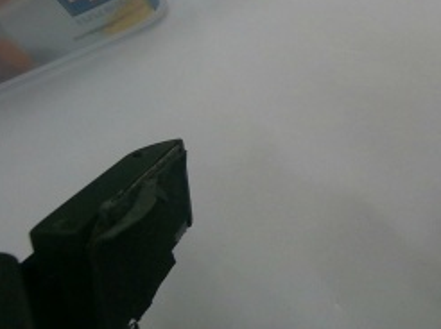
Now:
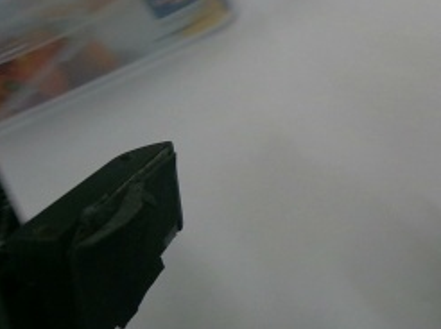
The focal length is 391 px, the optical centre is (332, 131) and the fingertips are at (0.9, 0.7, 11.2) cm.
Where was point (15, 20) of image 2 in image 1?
out of view
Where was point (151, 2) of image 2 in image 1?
out of view
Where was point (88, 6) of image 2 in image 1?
out of view
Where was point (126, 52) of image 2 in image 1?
[42, 51]
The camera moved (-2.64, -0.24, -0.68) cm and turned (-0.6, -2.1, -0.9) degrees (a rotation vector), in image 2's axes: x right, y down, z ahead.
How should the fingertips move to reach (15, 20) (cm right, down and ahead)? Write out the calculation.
Match in image 1: out of view, so can't triangulate
Depth ≈ 15.9 cm
Right of the camera ≈ -13.1 cm
Down from the camera ≈ -4.6 cm
Offset = (right, down, depth) - fingertips = (-13.1, -4.6, 15.9) - (0.9, 0.7, 11.2) = (-14.0, -5.3, 4.7) cm
Would the fingertips close on that exact spot? no
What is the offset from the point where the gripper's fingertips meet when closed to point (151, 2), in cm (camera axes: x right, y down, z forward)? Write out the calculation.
Match in image 1: out of view, so can't triangulate
Depth ≈ 17.8 cm
Right of the camera = (x - centre x) * depth / focal length = (151 - 332) * 17.8 / 391 = -8.2 cm
Down from the camera = (y - centre y) * depth / focal length = (2 - 131) * 17.8 / 391 = -5.9 cm
Offset = (right, down, depth) - fingertips = (-8.2, -5.9, 17.8) - (0.9, 0.7, 11.2) = (-9.1, -6.6, 6.6) cm
Would the fingertips close on that exact spot? no
